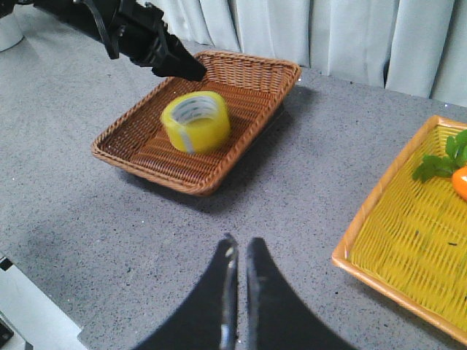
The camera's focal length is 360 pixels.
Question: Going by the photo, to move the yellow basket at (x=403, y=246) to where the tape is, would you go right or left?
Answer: left

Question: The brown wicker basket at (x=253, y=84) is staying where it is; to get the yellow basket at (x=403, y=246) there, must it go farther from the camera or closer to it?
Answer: farther

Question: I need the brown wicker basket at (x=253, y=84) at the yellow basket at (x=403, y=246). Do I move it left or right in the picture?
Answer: right

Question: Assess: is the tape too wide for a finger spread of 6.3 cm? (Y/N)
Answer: Y

